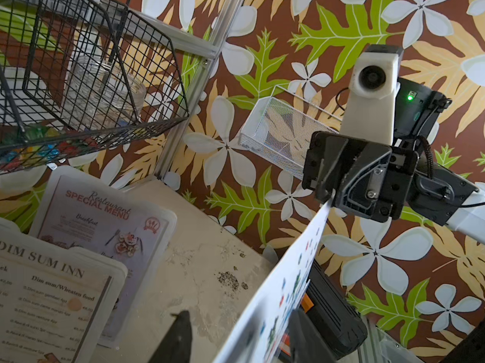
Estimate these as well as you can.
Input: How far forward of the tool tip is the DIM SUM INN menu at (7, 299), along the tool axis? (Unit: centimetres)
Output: 11.0 centimetres
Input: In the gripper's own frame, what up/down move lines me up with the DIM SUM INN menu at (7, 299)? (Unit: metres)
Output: down 0.124 metres
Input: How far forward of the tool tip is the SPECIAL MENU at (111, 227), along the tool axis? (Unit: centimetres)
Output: 22.4 centimetres
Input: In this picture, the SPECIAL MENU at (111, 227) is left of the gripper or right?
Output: left
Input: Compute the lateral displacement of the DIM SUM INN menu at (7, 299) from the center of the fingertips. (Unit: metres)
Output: left 0.228 metres
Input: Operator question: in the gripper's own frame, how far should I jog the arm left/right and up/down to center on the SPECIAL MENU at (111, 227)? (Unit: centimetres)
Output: left 18.1 centimetres, down 13.1 centimetres
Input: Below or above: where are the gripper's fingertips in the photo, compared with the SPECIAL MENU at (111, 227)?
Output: below
